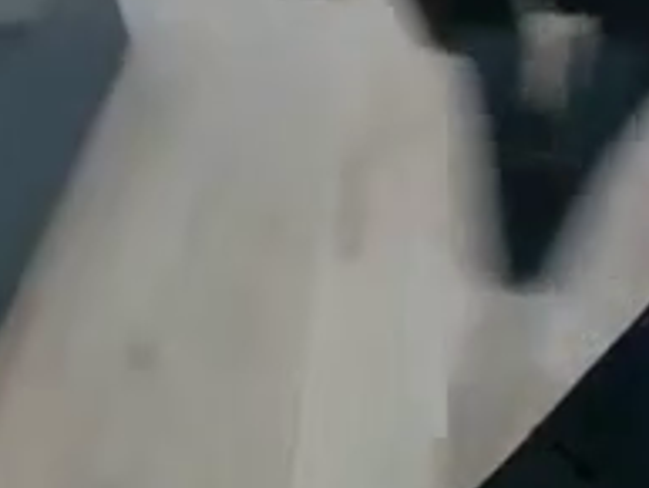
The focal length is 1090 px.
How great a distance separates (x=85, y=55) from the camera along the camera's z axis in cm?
44.7

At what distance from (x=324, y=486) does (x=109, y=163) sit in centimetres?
16.9

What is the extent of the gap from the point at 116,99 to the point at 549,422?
0.406 m

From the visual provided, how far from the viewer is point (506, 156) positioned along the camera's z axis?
22.7cm

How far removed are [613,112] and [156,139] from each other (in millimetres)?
251

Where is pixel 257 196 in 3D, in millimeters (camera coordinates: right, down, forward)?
(-22, -18, 412)

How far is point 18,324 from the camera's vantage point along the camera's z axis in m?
0.400

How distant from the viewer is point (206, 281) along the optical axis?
39.3cm

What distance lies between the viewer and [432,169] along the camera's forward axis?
401mm

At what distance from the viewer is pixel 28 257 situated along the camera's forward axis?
16.28 inches

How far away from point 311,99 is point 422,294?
4.35 inches

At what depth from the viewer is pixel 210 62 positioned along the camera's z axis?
46.9cm

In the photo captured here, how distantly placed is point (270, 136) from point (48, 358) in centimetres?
11.0

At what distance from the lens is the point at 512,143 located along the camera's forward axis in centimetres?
22.7

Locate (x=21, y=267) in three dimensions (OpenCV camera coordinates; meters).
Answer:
(-0.098, 0.006, 0.412)

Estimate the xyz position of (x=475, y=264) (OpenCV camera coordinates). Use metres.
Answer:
(0.051, 0.007, 0.368)

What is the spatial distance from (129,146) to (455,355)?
0.165 m

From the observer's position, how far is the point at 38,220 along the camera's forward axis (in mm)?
420
